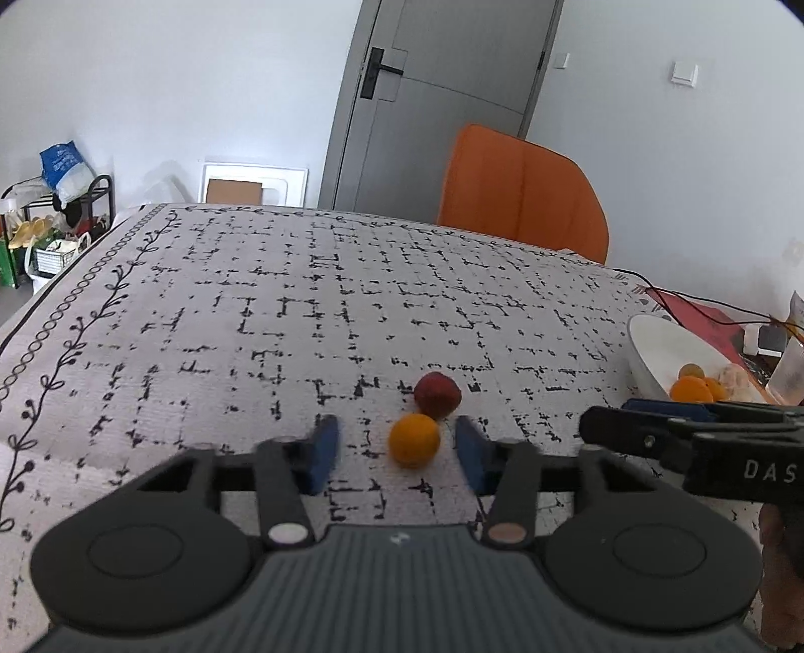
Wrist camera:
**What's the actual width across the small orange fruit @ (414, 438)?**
About 0.9 inches

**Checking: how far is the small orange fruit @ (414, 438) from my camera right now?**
About 6.2 inches

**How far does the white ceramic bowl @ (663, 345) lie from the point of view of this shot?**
About 11.8 inches

